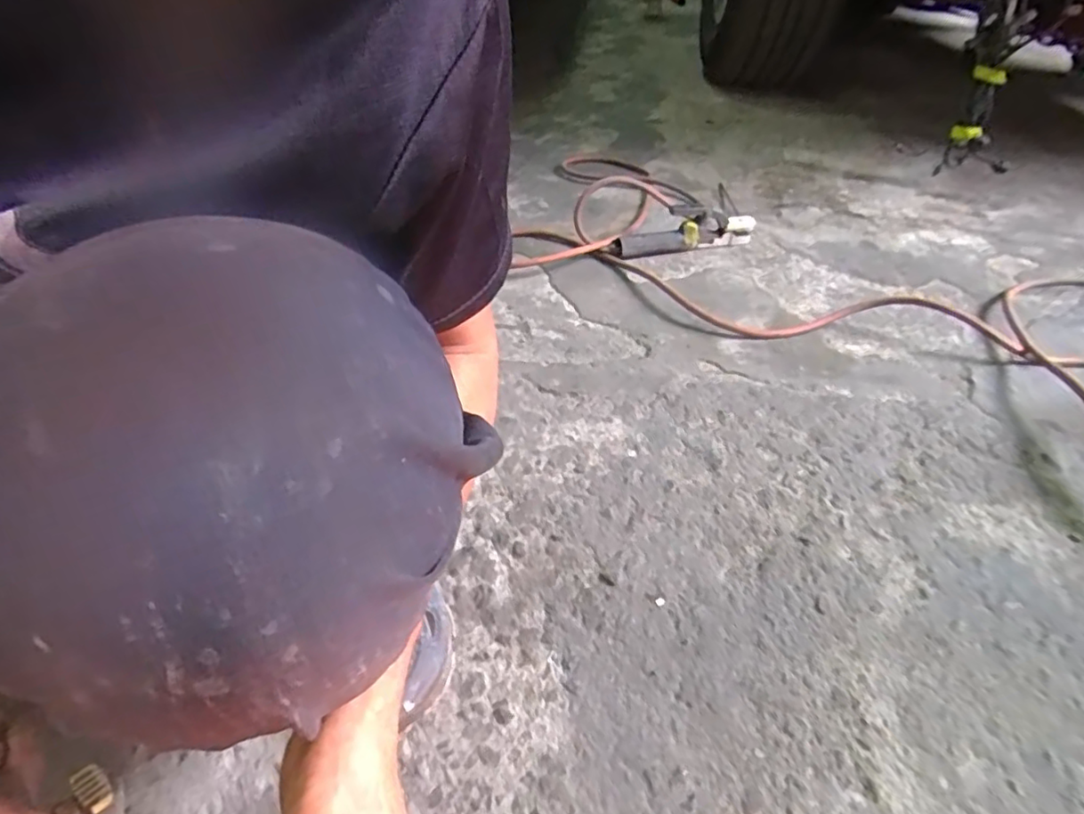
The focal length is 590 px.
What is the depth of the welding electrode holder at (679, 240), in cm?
90.6
